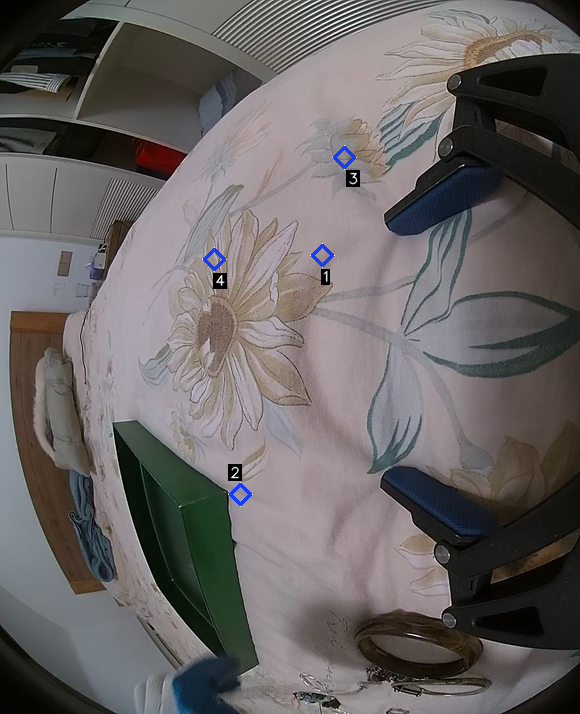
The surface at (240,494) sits 15 centimeters from the camera.
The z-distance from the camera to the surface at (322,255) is 11 centimeters.
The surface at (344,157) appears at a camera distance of 10 centimeters.
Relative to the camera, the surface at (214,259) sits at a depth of 16 centimeters.
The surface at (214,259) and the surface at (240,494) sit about 15 centimeters from each other.
